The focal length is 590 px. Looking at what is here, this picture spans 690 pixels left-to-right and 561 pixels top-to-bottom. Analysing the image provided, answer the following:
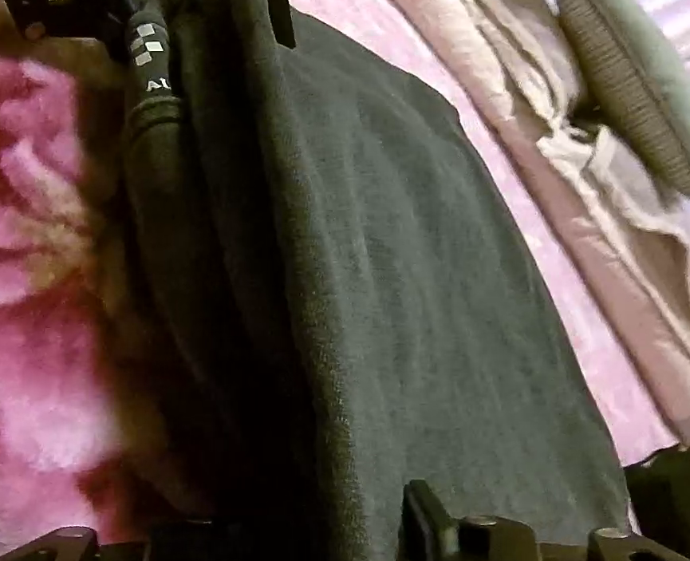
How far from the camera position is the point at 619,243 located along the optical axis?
72.4 cm

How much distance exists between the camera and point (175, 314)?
0.484 feet

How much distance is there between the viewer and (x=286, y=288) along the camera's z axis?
0.398 feet

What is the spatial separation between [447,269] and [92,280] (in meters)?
0.14

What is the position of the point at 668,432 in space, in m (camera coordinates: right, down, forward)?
(0.484, 0.213, 0.771)

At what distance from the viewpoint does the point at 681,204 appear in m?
0.76

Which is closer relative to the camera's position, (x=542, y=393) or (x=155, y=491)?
(x=155, y=491)

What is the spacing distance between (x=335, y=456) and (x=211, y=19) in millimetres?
146

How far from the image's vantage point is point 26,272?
137 mm

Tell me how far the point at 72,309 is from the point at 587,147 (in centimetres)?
72.4

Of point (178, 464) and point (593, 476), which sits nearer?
point (178, 464)

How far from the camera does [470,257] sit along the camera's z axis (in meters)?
0.26

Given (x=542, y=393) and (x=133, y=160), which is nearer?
(x=133, y=160)

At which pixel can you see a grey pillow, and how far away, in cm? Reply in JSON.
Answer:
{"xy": [639, 70], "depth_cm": 71.9}

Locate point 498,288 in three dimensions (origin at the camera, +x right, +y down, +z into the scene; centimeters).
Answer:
(7.2, 0.3, 27.3)

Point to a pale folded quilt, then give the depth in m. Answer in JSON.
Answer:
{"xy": [622, 198], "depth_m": 0.717}

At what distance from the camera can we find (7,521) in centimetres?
10.3

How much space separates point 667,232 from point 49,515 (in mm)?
780

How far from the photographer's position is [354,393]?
11.7cm
